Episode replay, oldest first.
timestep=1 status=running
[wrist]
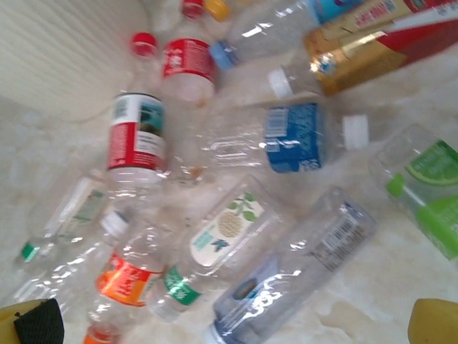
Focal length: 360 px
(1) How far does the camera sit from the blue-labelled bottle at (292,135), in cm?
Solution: 31.1
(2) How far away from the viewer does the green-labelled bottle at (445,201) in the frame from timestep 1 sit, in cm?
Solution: 25.1
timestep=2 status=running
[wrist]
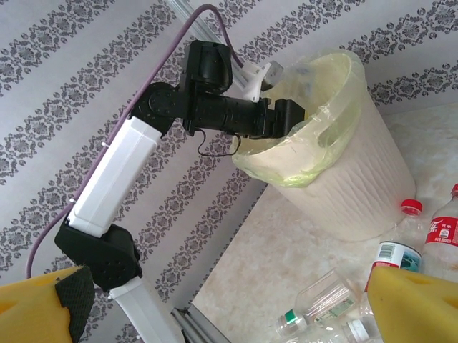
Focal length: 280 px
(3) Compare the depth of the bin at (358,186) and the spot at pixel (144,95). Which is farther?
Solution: bin at (358,186)
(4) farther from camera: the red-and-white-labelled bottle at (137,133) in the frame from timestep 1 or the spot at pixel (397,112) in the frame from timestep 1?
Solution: red-and-white-labelled bottle at (137,133) in the frame from timestep 1
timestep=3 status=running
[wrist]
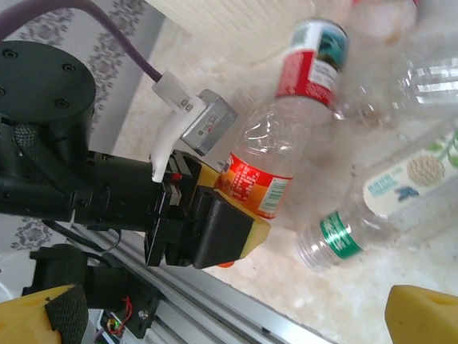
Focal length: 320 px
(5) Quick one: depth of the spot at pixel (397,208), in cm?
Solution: 21.5
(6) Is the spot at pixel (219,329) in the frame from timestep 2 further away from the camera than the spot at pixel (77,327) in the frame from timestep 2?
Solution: Yep
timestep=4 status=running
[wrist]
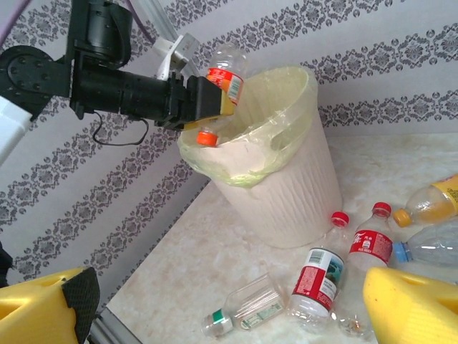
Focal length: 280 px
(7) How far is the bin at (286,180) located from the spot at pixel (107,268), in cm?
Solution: 61.6
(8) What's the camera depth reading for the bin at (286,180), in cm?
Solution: 47.5
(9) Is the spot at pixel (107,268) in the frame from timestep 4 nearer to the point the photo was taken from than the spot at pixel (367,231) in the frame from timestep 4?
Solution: Nope
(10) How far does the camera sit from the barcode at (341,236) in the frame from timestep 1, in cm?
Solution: 27.9
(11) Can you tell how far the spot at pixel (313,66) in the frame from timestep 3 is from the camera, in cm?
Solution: 31.6
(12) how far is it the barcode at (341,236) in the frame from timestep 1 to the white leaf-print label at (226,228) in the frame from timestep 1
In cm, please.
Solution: 9.9
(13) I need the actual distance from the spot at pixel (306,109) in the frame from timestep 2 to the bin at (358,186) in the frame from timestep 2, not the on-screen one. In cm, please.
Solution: 24.2
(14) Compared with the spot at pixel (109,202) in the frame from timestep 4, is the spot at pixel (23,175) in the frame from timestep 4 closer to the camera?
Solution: Yep
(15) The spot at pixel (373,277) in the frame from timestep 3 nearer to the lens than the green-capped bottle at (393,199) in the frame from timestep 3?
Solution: Nope
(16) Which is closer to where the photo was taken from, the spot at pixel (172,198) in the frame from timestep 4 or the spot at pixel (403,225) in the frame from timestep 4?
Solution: spot at pixel (403,225) in the frame from timestep 4
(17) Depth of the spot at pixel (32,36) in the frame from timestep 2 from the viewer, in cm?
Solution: 68.6
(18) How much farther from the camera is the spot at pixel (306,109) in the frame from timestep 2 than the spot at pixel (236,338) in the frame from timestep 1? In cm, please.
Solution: 34.3
